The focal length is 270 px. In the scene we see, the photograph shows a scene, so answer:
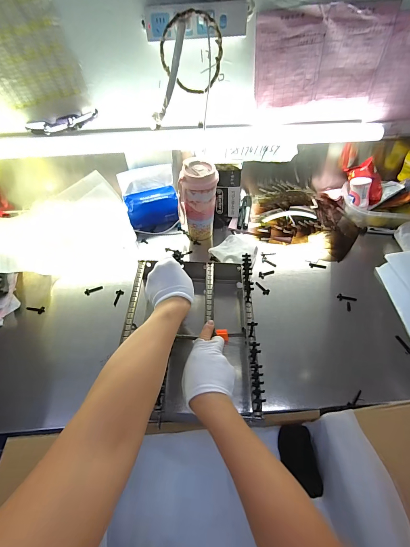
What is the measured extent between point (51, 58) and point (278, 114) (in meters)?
0.51

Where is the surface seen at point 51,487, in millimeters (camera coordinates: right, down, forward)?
(-109, 152, 195)

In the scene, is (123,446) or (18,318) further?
(18,318)

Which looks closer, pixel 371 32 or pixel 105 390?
pixel 105 390

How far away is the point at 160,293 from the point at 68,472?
271 millimetres

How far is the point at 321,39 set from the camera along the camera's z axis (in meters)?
0.57

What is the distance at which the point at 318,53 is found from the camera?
0.58 m

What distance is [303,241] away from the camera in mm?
763

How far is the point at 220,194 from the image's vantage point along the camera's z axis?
72.4 cm

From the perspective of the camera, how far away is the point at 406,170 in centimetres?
75.4

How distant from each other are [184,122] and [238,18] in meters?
0.22

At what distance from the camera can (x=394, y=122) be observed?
27.35 inches

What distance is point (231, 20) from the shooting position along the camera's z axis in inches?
20.51

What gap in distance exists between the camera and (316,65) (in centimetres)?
59.7

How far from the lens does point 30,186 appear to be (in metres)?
0.82

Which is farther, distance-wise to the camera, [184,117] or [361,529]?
[184,117]

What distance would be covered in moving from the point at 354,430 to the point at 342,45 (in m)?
0.73

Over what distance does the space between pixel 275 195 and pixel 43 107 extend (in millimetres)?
619

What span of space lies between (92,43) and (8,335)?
2.044 ft

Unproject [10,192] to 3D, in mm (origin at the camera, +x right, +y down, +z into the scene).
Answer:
(-576, -240, 814)

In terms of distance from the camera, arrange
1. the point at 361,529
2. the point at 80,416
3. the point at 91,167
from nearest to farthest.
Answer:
1. the point at 80,416
2. the point at 361,529
3. the point at 91,167

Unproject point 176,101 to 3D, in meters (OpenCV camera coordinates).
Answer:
(-0.068, -0.405, 0.646)

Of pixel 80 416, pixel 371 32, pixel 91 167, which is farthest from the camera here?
pixel 91 167
